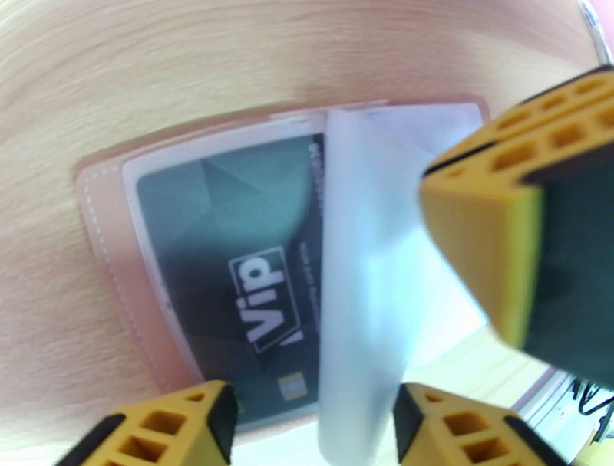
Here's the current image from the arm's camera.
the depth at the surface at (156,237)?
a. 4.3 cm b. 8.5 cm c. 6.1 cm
b

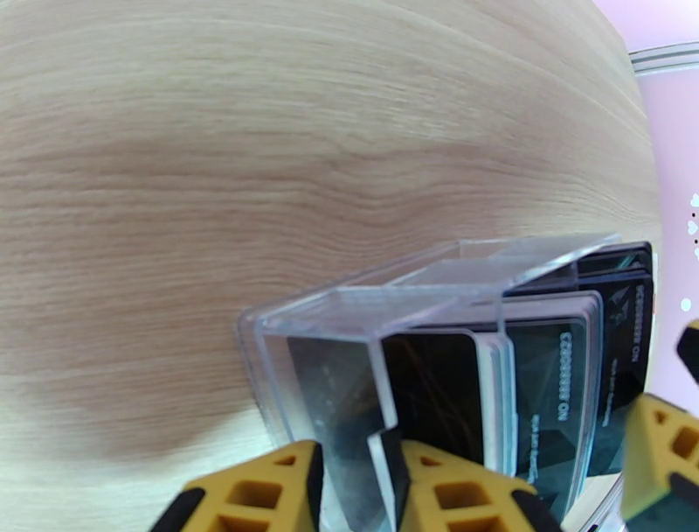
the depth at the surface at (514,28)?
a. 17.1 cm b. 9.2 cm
a

